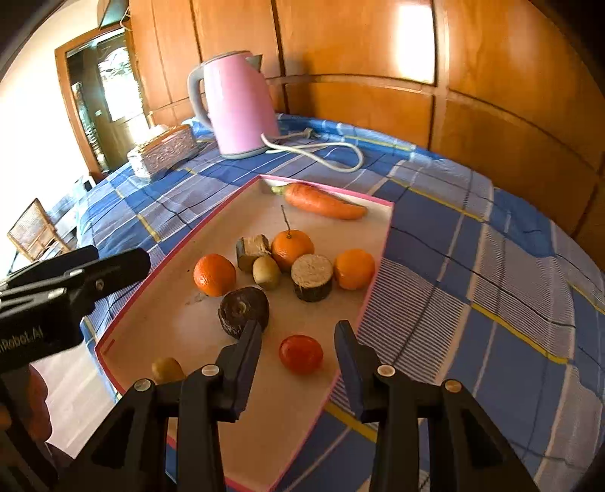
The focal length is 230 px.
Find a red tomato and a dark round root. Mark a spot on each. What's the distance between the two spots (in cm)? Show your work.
Red tomato: pixel (301, 354), depth ≈ 15.2 cm
Dark round root: pixel (244, 311), depth ≈ 17.3 cm
Difference across the image ≈ 5.0 cm
Depth difference = 17.3 - 15.2 = 2.1 cm
Straight-line distance = √(difference across the image² + depth difference²) = √(5.0² + 2.1²) = 5.4 cm
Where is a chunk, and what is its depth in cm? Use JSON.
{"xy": [312, 277], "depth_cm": 18.9}
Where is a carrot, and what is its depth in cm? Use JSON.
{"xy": [321, 203], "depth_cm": 26.9}
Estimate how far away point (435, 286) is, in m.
0.205
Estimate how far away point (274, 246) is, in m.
0.213
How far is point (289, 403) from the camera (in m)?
0.144
